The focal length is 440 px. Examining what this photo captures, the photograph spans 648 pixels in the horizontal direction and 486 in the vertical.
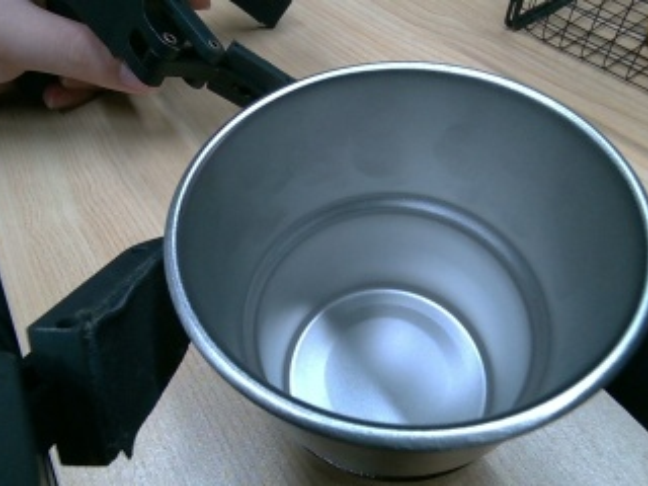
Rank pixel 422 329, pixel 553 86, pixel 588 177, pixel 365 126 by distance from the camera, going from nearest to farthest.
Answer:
pixel 588 177 → pixel 365 126 → pixel 422 329 → pixel 553 86

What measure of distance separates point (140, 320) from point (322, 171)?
48 mm

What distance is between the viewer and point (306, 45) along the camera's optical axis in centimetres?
26.4

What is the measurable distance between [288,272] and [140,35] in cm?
12.3

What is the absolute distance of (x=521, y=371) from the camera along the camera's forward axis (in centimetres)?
9.4

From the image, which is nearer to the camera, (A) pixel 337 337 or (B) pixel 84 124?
(A) pixel 337 337

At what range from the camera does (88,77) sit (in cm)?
19.2

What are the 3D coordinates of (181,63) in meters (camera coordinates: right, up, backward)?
(-0.055, 0.070, -0.172)

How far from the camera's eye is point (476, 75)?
8.0cm

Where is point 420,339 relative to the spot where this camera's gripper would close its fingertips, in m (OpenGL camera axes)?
(0.013, -0.020, -0.007)

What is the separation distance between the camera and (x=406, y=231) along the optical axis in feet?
0.355

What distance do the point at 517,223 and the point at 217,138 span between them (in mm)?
62

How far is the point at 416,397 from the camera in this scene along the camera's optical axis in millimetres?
111

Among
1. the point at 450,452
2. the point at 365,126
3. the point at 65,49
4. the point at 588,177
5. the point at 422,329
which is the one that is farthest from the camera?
the point at 65,49

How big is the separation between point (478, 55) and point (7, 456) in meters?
0.259

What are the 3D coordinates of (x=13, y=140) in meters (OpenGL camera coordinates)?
(-0.161, 0.053, -0.233)

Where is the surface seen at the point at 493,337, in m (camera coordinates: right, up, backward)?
(0.041, -0.023, -0.104)

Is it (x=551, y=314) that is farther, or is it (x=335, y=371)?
(x=335, y=371)

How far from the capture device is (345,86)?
3.38 inches

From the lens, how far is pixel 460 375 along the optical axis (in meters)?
0.110

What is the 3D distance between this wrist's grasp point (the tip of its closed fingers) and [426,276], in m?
0.015

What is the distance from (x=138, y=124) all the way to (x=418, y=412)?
0.201 meters

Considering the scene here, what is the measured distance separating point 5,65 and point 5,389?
0.633ft

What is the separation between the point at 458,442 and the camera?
0.048 meters

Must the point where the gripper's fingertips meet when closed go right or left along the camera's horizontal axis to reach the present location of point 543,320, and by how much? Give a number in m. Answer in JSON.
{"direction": "right", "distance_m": 0.031}

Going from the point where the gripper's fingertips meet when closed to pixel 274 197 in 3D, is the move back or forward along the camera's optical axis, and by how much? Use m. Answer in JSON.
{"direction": "back", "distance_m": 0.018}
